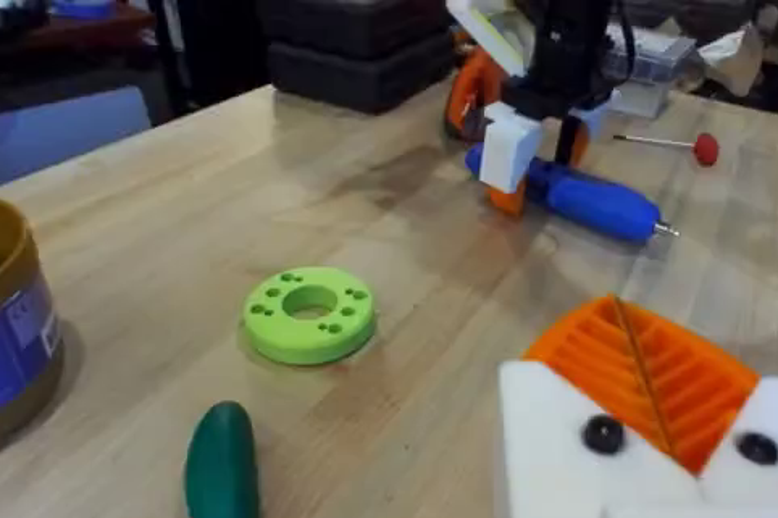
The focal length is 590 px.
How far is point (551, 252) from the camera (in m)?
0.52
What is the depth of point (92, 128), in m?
1.38
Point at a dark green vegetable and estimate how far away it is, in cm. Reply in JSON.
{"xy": [221, 473], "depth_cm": 28.7}
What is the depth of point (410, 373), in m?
0.39
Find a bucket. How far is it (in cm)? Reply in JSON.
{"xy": [13, 349], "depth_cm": 30.3}
